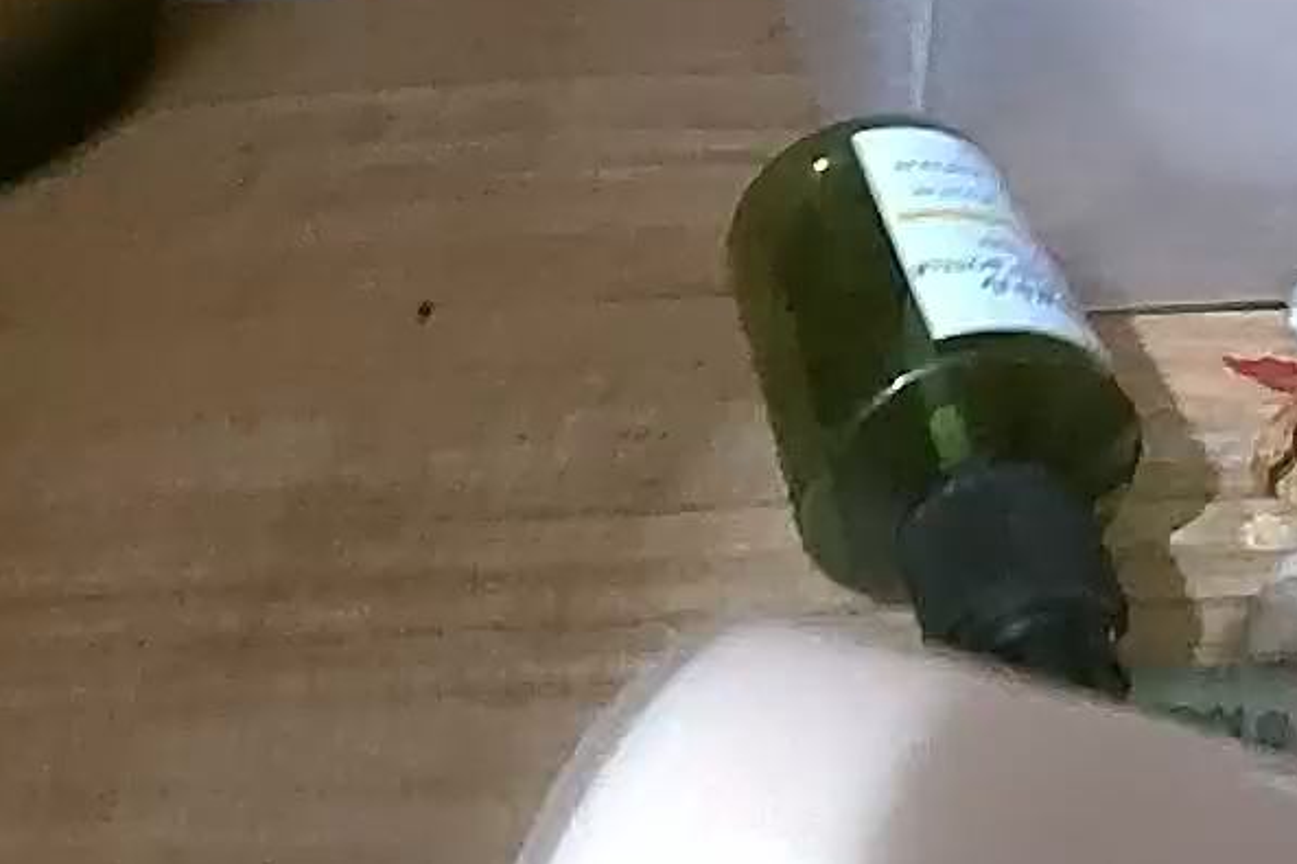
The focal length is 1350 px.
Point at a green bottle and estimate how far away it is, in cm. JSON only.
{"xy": [945, 405], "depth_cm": 14.0}
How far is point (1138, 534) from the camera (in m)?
0.180
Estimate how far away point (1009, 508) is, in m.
0.136
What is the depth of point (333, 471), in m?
0.174
